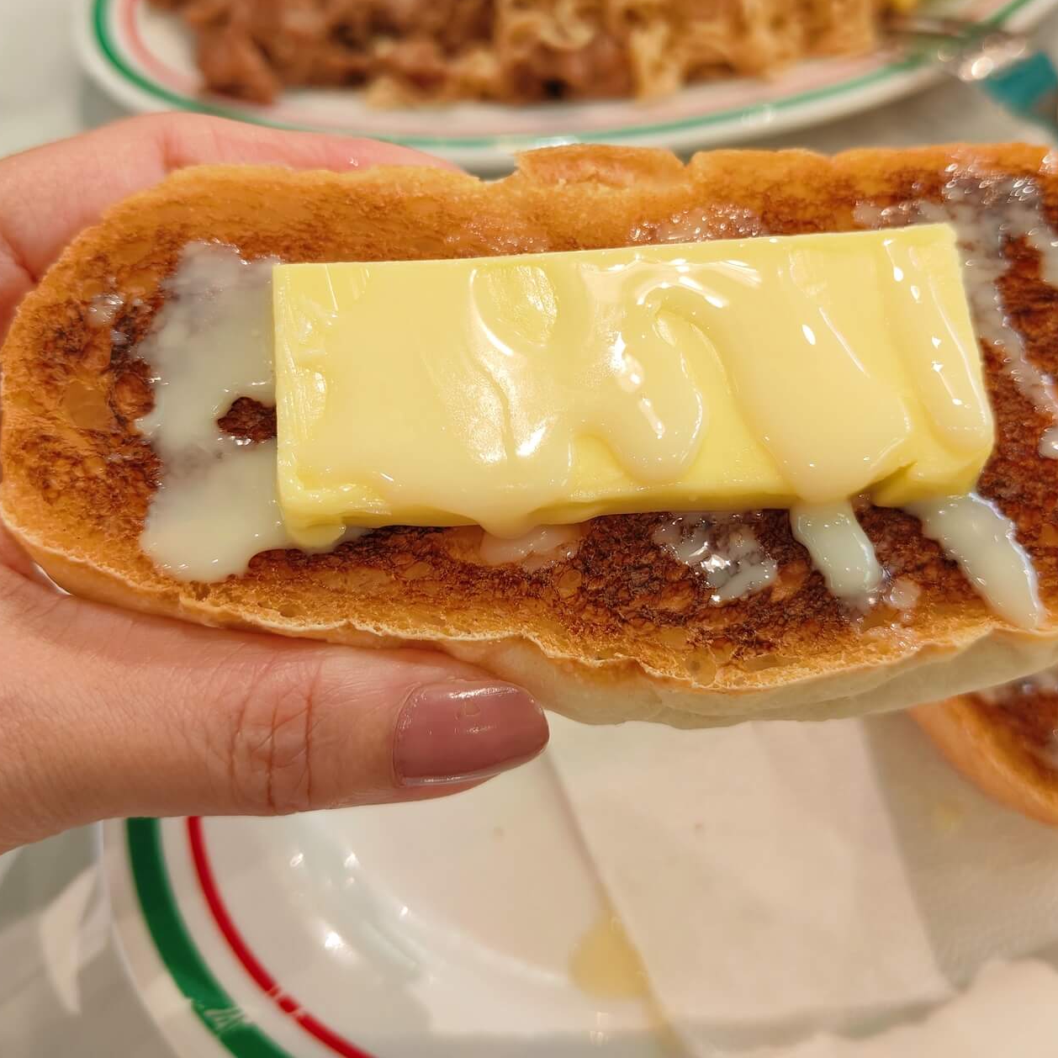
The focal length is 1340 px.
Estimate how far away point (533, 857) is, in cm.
20.2
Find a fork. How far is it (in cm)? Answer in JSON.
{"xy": [993, 66], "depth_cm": 29.5}
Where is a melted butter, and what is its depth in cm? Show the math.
Location: (626, 382)
Edges: (281, 402), (978, 361)
Apparent span = √((978 - 281)² + (402 - 361)²) = 698 px
True span ≈ 9.0 cm
Depth = focal length · true span / apparent span = 1340 · 9.0 / 698 = 17.3 cm
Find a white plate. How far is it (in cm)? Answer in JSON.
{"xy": [675, 121], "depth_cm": 28.8}
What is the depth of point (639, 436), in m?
0.169
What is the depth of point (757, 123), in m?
0.285
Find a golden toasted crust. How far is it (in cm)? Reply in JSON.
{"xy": [620, 569], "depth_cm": 17.7}
